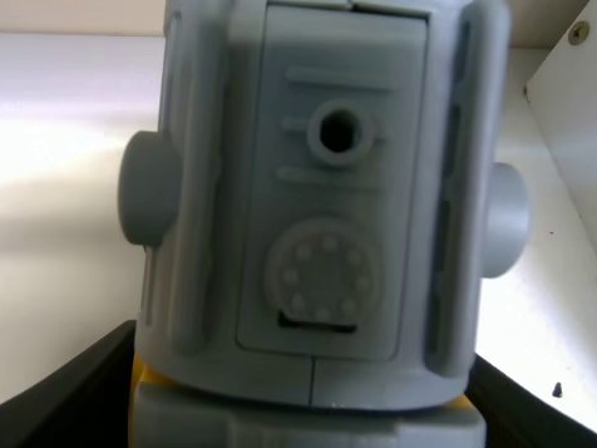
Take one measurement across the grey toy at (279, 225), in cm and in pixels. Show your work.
Real span ≈ 6.0 cm
Endpoints: (122, 225), (527, 225)
Span in pixels = 527 − 122 = 405 px
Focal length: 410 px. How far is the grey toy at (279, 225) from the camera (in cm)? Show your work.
Distance from the camera = focal length × real span / span in pixels = 410 × 6.0 / 405 = 6.1 cm
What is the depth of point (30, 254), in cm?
13.2
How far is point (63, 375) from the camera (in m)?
0.065
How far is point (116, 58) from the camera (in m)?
0.179
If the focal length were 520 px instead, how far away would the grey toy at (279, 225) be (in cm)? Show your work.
Distance from the camera = focal length × real span / span in pixels = 520 × 6.0 / 405 = 7.7 cm
